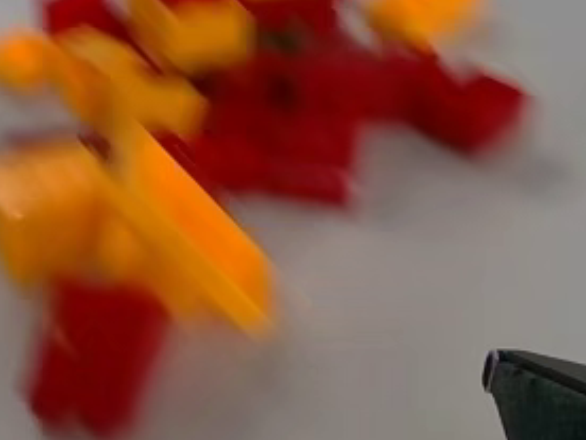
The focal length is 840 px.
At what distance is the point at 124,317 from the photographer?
0.218 m

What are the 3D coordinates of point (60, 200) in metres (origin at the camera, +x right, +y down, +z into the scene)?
(-0.071, -0.006, 0.254)

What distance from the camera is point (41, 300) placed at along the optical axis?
0.258 m

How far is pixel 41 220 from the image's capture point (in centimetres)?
25.4

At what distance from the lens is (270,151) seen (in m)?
0.312

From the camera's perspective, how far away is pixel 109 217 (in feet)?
0.867

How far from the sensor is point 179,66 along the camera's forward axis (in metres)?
0.339

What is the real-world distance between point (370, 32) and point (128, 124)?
16.2cm

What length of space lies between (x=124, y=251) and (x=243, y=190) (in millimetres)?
79

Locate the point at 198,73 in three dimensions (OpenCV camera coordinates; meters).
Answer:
(-0.038, -0.058, 0.342)

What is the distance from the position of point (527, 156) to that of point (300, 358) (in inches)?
5.94

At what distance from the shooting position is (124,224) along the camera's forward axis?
0.234 metres

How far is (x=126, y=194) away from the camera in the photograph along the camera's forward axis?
23.0 cm

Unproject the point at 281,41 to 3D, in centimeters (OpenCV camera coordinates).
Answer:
(-0.6, -7.1, 35.5)

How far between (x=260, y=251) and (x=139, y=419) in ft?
0.231

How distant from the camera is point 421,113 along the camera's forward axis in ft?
1.170

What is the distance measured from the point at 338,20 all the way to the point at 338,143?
0.089 metres
